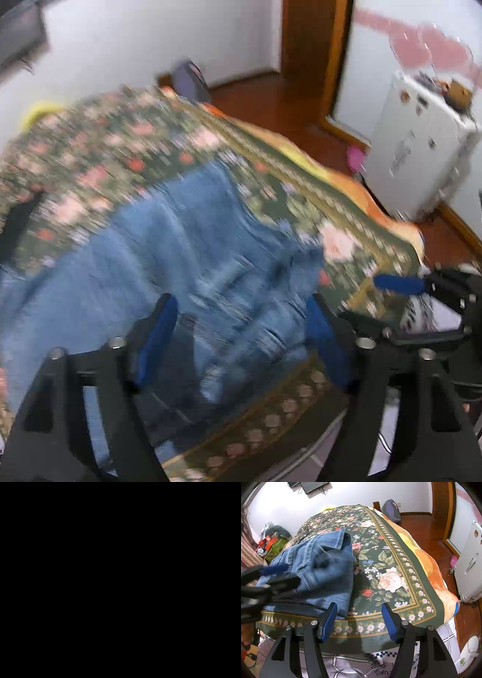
| estimated depth of the folded jeans located at (325, 566) | 6.0 inches |
| the floral bedspread located at (391, 554) range from camera | 8.6 inches |
| the wooden floor located at (429, 531) depth beyond the surface at (327, 523) | 16.6 inches |
| farther object (the bed located at (391, 545) | the surface at (429, 604)) | the bed located at (391, 545) |
| viewer distance to the surface at (424, 532) | 38.8 inches |
